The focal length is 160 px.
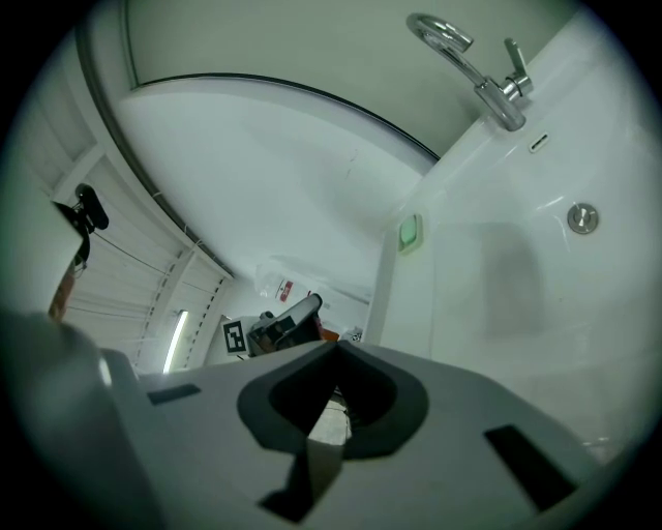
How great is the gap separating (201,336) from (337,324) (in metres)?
4.903

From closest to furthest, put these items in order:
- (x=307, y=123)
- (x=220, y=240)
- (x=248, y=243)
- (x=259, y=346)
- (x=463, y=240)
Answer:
(x=259, y=346) < (x=463, y=240) < (x=307, y=123) < (x=248, y=243) < (x=220, y=240)

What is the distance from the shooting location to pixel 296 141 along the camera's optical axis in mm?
398

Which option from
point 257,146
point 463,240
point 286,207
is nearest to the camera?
point 463,240

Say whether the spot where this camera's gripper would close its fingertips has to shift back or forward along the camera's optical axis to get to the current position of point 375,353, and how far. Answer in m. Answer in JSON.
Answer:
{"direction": "back", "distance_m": 0.024}

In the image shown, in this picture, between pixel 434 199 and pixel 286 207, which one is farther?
pixel 286 207

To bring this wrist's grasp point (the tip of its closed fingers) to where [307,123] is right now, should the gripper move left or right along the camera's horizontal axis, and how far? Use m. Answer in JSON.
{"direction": "left", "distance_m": 0.061}

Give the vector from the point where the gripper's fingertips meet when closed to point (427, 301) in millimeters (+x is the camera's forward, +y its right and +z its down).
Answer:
(183, 204, 26)

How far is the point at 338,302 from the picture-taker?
157.3cm

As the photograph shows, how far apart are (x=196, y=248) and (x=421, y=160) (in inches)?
131.62

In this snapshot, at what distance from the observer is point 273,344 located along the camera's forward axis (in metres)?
0.232

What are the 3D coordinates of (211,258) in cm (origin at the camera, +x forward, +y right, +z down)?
(295.8, -268.6, -12.2)

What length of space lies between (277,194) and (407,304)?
2.199 ft

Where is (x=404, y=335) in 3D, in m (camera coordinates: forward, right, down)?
(0.298, 0.154, 0.154)

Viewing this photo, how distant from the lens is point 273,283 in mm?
1515

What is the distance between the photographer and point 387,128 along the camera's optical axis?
0.401 metres

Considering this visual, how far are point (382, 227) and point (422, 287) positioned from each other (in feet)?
1.039

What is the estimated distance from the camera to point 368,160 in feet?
1.281

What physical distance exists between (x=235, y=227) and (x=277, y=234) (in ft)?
1.590

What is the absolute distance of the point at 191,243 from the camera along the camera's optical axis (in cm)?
213.7

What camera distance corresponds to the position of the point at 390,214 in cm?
51.9

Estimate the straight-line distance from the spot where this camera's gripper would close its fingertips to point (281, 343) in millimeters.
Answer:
175

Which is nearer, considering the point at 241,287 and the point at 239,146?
the point at 239,146

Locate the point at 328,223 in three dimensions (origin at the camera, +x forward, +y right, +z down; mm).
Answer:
(718, -20, -191)

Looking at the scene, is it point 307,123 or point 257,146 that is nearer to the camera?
point 307,123

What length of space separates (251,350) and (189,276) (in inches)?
151.96

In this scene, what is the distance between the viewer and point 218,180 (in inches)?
27.03
